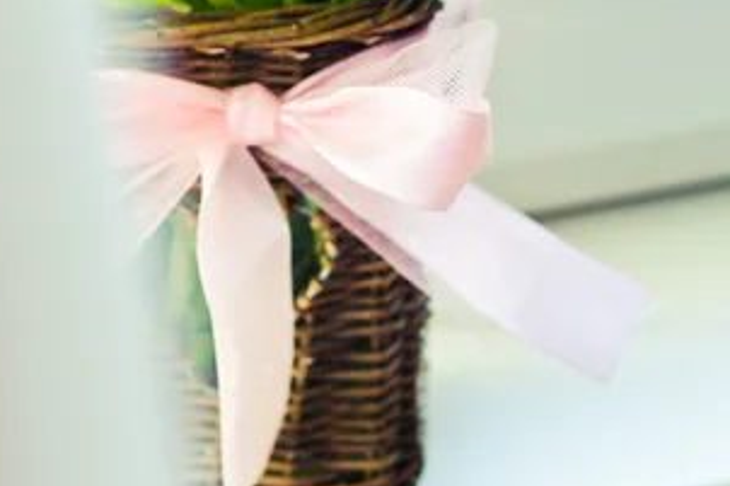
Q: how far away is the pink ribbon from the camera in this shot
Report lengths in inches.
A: 39.5
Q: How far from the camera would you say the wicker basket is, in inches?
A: 41.1
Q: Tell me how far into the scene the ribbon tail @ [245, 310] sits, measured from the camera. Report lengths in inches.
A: 39.7
